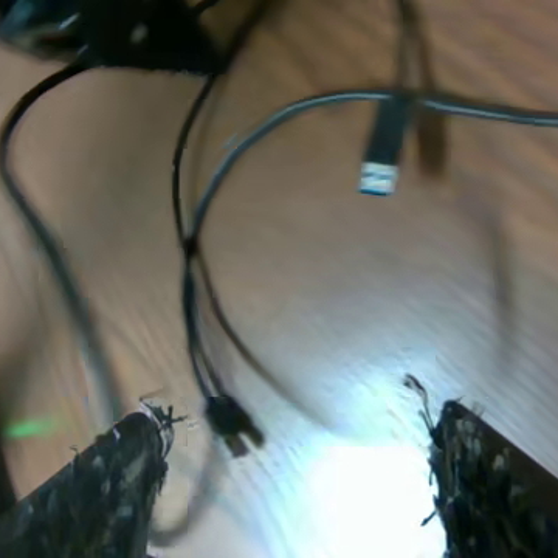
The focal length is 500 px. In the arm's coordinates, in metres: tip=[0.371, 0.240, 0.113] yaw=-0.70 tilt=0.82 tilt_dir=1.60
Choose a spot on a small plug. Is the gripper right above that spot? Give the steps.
Small plug: at (382, 160)
Spot straight below the gripper: (467, 407)
Error right in the image ≈ -0.031 m
Error up in the image ≈ 0.105 m
Image right, in the arm's axes = (cos(yaw), sin(yaw)) = (cos(-0.70), sin(-0.70)) = (0.765, -0.644)
Image up, in the arm's axes = (-sin(yaw), cos(yaw)) = (0.644, 0.765)
Move = error right × image right + error up × image up = -0.031 × (0.765, -0.644) + 0.105 × (0.644, 0.765) = (0.044, 0.100) m
New position = tip + move = (0.371, 0.240) + (0.044, 0.100) = (0.415, 0.340) m
Distance to move = √(0.044² + 0.100²) = 0.109 m
Lined up (within 0.02 m)? 0.109 ≥ 0.02, so no
